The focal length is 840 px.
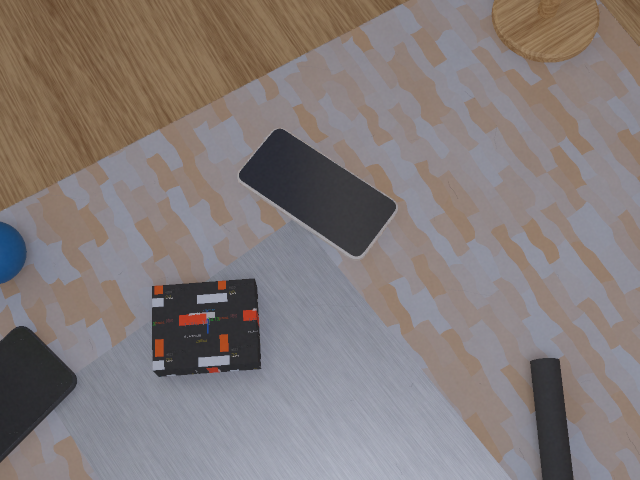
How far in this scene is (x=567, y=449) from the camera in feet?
2.239

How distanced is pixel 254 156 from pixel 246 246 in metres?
0.088

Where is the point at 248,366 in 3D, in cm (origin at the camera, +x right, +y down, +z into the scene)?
(-6.1, 10.8, 71.7)

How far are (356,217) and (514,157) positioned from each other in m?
0.164

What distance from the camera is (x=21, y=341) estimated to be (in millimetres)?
734

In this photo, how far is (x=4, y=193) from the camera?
1.532 metres

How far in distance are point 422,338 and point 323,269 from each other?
0.108 m

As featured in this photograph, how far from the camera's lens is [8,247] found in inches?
28.49

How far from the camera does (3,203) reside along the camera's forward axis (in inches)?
60.06

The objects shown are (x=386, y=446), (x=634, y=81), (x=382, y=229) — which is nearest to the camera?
(x=386, y=446)

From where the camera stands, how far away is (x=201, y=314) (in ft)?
2.361

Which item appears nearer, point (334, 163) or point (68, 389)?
point (68, 389)

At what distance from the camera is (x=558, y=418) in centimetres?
68.9

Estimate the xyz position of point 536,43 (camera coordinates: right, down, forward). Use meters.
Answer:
(0.212, -0.192, 0.825)

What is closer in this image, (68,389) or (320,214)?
(68,389)

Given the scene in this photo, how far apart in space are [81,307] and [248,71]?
94.4 cm

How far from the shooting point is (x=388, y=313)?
29.43 inches
